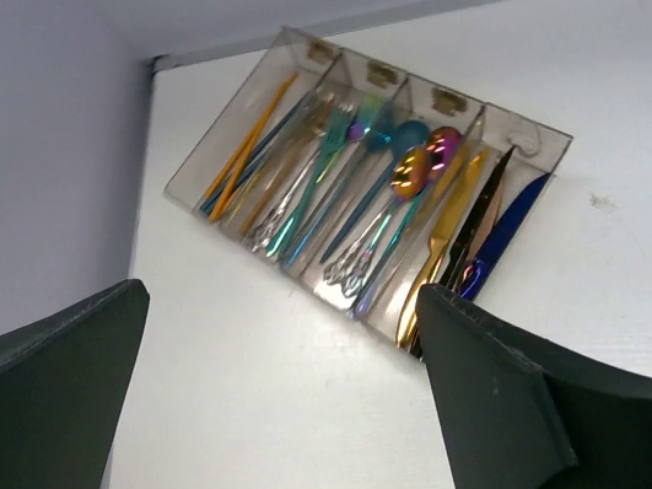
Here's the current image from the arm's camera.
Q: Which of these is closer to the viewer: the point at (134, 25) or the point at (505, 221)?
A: The point at (505, 221)
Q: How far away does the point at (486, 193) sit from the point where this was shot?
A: 465 mm
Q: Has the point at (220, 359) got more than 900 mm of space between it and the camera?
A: No
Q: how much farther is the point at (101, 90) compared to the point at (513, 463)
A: 486 mm
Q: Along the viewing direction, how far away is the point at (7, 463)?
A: 78 mm
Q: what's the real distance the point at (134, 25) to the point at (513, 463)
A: 670 mm
